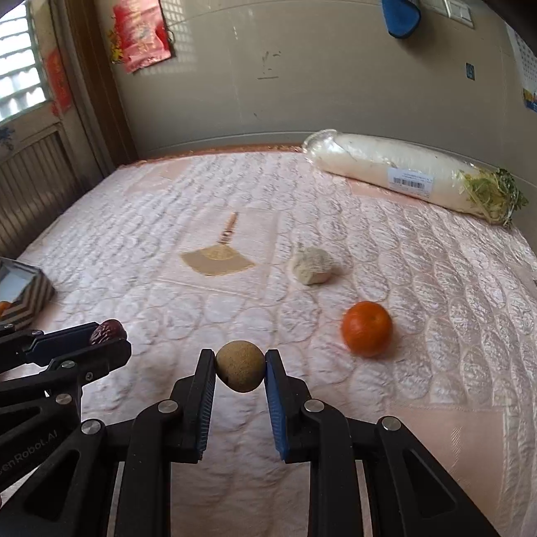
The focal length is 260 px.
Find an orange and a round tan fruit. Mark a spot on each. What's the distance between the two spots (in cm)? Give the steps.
Orange: at (367, 329), depth ≈ 13.1 cm
Round tan fruit: at (240, 366), depth ≈ 10.7 cm
Difference across the image ≈ 7.5 cm
Depth difference = 13.1 − 10.7 = 2.4 cm
Total distance = √(difference across the image² + depth difference²) = √(7.5² + 2.4²) = 7.9 cm
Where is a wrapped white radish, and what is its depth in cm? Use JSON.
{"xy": [410, 176], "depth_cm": 22.9}
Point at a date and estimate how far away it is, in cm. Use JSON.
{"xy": [108, 331], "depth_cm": 14.5}
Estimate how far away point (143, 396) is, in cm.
15.3
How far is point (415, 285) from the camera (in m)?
0.172
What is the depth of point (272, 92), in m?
0.495
